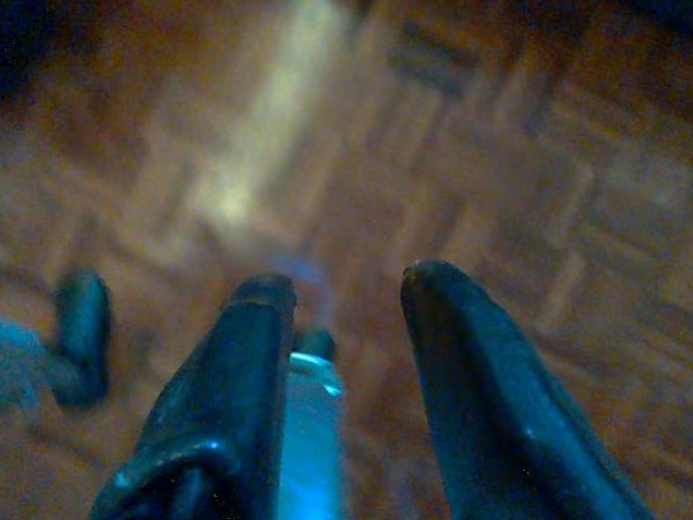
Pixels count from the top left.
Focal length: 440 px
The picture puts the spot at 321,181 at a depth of sixty-five centimetres.
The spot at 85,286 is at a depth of sixty-four centimetres.
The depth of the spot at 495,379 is six centimetres.
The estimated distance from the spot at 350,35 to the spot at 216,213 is thirty-three centimetres.
